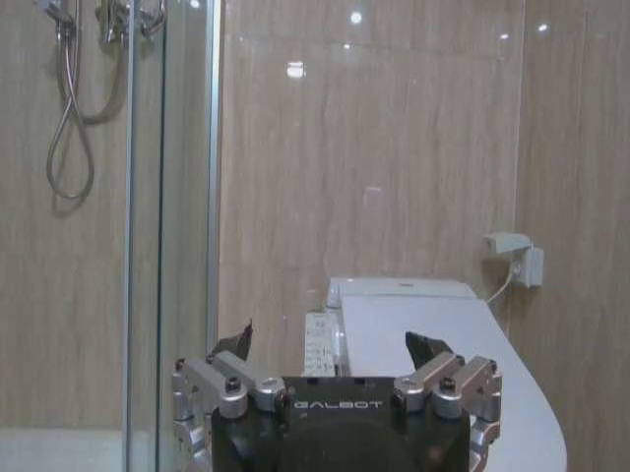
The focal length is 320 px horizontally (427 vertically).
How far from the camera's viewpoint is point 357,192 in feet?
3.507

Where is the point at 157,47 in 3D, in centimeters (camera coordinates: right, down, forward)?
(-31.3, -28.9, 61.8)

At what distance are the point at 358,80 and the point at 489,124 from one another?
48.0cm

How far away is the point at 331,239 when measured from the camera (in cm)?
106.0

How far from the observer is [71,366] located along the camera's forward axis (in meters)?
0.970

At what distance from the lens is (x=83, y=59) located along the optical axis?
101.3 cm

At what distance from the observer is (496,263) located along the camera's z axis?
110.1cm

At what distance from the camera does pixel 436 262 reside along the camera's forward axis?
1.085 m

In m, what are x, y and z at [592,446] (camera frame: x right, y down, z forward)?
(0.692, 0.381, 0.803)

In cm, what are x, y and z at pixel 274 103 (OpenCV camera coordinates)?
(-14.5, -35.1, 105.7)

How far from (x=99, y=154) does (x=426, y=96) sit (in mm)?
1092

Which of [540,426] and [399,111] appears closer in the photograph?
[540,426]

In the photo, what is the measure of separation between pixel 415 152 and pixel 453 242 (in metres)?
0.264

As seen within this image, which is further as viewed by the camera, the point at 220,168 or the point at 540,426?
the point at 220,168

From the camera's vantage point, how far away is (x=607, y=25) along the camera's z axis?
81.7 centimetres

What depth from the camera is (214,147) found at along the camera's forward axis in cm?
100.8

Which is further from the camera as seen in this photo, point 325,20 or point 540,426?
point 325,20

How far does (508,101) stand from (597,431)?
80.2 centimetres

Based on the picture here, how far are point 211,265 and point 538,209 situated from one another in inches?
41.73

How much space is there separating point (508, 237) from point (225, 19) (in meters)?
1.067

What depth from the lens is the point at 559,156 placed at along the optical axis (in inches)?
37.48
